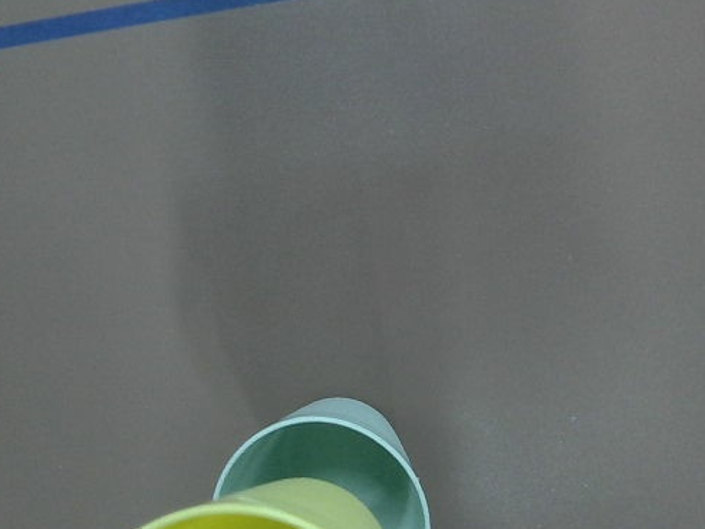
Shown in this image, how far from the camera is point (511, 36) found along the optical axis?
30.3 cm

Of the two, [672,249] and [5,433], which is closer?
[672,249]

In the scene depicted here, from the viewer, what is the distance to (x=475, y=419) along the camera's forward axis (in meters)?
0.304

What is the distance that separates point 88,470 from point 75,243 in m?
0.110

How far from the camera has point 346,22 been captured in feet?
1.009

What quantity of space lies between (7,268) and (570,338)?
26.8 centimetres

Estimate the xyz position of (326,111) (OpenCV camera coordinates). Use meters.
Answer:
(-0.012, -0.070, 0.308)

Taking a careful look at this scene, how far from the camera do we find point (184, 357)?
1.028 ft

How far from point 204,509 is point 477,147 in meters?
0.200

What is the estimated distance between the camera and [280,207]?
0.310 m

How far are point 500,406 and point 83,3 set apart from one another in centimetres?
27.1

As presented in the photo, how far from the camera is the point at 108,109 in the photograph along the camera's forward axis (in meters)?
0.315

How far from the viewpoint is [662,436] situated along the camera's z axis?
299mm

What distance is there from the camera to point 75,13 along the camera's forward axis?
0.316m

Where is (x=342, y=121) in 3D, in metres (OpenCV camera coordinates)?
(-0.005, -0.066, 0.308)

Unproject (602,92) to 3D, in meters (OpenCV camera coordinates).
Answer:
(0.112, -0.077, 0.300)

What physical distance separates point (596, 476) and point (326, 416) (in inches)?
5.85

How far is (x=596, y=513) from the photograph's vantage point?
301 millimetres

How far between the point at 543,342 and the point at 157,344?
18.1cm
